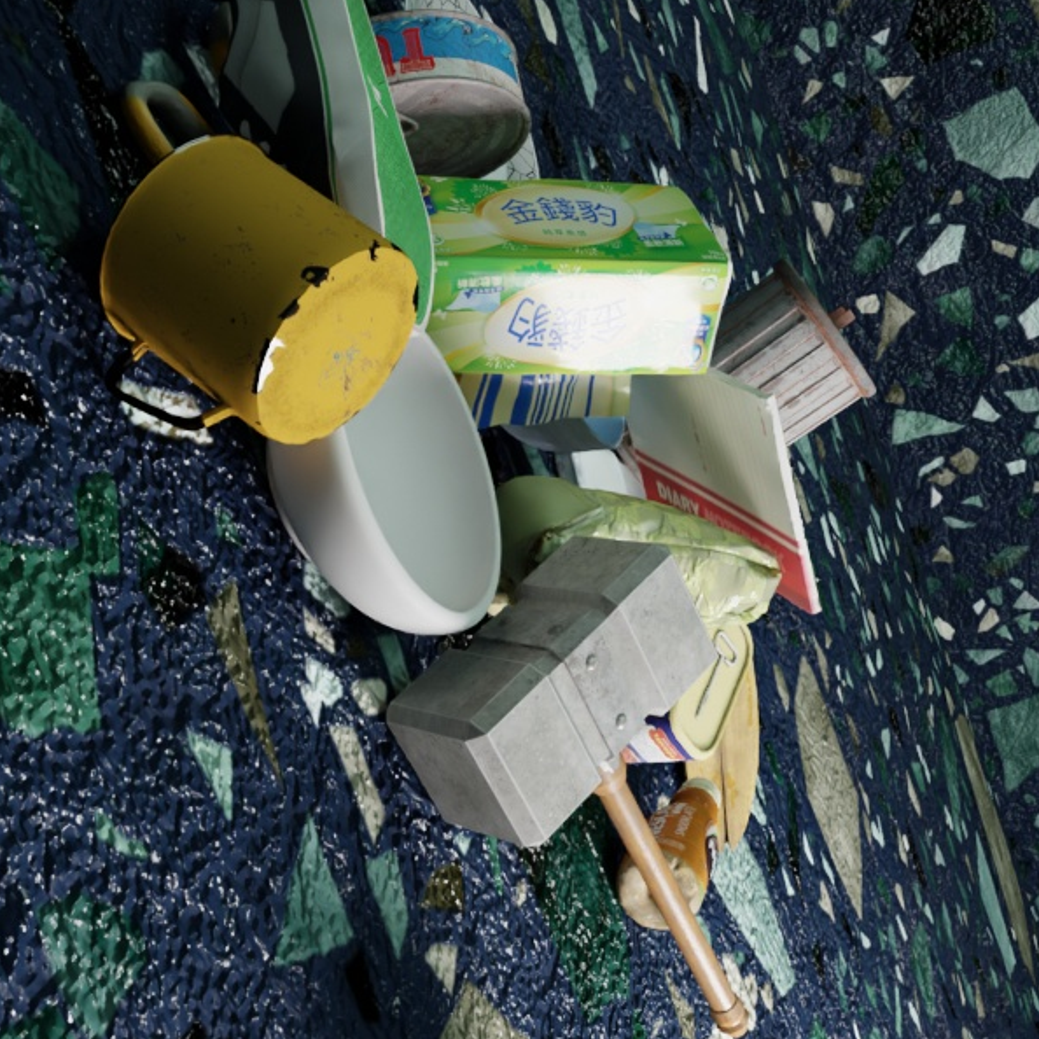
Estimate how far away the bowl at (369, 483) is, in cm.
80.3
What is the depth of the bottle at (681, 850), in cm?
112.6
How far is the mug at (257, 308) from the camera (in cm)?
67.5
